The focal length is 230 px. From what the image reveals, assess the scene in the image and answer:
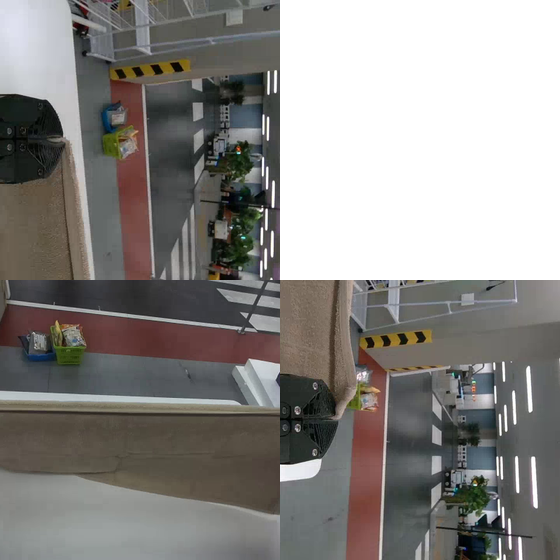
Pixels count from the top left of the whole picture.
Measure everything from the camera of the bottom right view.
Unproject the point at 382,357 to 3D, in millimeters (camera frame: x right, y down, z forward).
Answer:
(-457, -761, 2768)

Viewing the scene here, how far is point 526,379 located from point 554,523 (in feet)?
13.439

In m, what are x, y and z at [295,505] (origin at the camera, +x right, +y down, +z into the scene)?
(-0.858, 0.598, 1.561)

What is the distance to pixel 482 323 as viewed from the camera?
2.189 meters

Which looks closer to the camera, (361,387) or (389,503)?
(361,387)

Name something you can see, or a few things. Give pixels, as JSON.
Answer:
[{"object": "green basket", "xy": [353, 401]}]

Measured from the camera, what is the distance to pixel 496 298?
2.199m

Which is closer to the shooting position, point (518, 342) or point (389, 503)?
point (518, 342)

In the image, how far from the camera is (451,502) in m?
8.323

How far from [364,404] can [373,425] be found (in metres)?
0.744

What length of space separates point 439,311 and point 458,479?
7832 millimetres

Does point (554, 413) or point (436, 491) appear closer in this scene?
point (554, 413)

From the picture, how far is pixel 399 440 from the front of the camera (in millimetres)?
3834

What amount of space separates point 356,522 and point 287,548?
3.071 ft

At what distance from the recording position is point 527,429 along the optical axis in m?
6.671

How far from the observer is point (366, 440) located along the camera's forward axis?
2.633 metres

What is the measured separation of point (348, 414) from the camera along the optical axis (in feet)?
7.422

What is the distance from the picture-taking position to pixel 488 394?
14.138m
